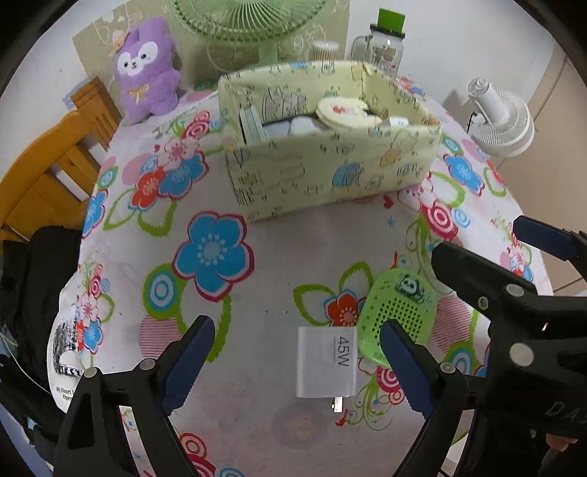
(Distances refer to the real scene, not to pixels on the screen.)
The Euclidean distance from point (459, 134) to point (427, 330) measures 0.39 metres.
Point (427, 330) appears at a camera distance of 0.17 metres.
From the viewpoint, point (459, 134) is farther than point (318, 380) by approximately 0.16 metres.
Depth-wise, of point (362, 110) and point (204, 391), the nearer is point (204, 391).
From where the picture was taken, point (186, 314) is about 0.19 metres away.
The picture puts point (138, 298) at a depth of 0.19 metres.
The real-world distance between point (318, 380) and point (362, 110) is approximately 0.30 metres.
